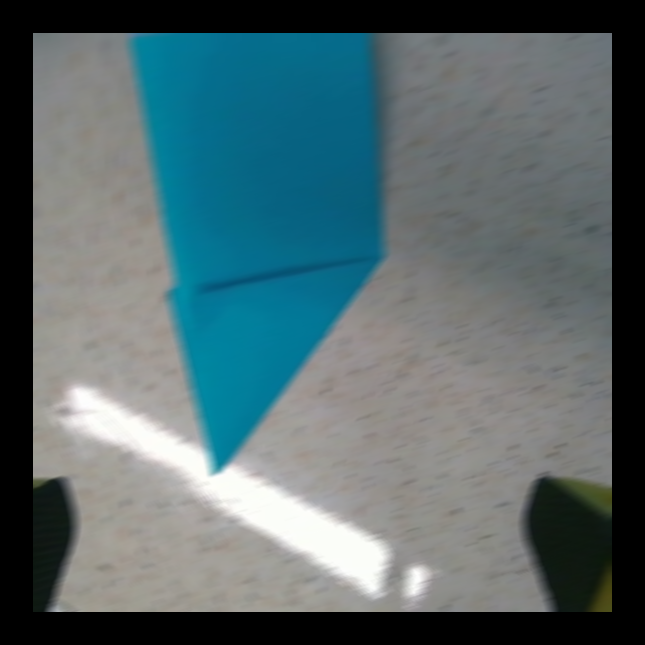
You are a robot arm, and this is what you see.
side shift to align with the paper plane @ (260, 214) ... 0.016 m to the left.
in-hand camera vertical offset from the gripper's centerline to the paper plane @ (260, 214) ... 0.025 m up.
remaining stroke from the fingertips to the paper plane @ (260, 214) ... 0.140 m.
